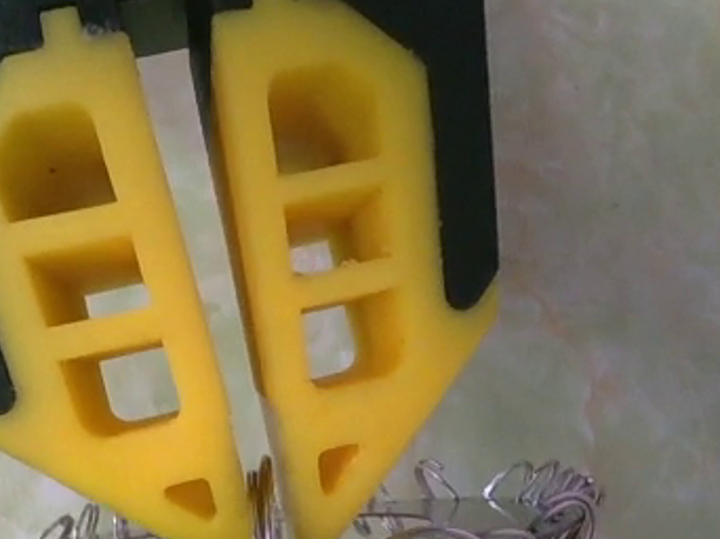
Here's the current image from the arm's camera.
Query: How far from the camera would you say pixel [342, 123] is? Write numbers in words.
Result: Three inches.
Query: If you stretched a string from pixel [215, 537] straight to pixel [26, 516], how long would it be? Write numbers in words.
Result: Eight inches.
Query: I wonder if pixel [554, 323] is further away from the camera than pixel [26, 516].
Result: Yes.
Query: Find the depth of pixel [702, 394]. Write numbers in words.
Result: Thirteen inches.
